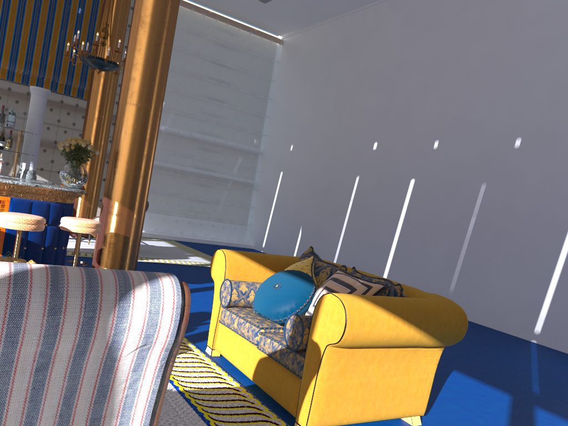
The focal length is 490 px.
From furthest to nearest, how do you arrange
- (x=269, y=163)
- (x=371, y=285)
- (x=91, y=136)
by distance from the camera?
(x=269, y=163), (x=91, y=136), (x=371, y=285)

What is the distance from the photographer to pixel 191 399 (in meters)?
2.97

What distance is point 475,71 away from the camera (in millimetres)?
8086

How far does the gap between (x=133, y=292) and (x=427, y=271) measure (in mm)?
7548

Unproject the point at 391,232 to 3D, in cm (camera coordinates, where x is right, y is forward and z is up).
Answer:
(181, 917, -27)

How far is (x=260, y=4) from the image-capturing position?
1154cm

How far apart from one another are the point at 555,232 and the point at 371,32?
5.88m

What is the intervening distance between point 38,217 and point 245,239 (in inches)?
359

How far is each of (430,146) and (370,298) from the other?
6464 mm

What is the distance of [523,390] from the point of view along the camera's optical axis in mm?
4351

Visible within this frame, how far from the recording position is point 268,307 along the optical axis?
329 cm

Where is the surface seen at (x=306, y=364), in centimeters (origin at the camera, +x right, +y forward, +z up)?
(7, 275, -82)

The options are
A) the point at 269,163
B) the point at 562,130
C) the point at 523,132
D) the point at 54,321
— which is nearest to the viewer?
the point at 54,321

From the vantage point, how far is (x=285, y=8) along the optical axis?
1153 cm

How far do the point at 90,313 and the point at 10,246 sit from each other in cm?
422

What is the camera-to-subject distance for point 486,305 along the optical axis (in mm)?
7359

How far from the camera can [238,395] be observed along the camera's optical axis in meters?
3.16

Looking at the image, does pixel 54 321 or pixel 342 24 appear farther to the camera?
pixel 342 24

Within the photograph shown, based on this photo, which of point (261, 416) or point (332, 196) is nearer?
point (261, 416)

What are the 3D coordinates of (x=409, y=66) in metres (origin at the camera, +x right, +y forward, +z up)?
(2.18, 9.34, 2.87)

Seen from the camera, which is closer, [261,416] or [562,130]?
[261,416]

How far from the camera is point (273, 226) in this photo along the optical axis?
12.6 metres

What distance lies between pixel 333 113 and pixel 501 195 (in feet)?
15.8
